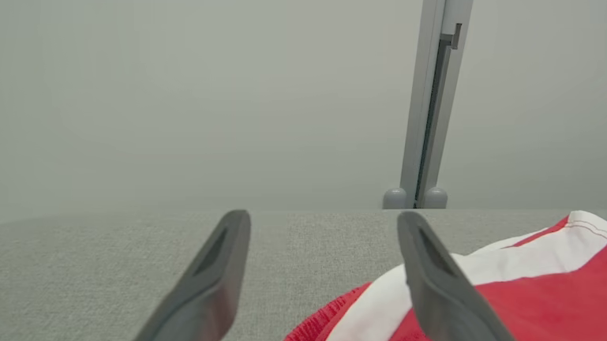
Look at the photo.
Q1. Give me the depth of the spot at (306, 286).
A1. The spot at (306, 286) sits about 26.5 cm away.

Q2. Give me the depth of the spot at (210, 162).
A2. The spot at (210, 162) sits about 66.7 cm away.

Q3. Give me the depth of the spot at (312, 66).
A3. The spot at (312, 66) sits about 58.6 cm away.

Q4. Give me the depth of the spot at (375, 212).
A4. The spot at (375, 212) sits about 37.2 cm away.

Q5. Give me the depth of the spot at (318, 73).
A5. The spot at (318, 73) sits about 59.0 cm away.

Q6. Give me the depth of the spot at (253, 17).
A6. The spot at (253, 17) sits about 56.0 cm away.

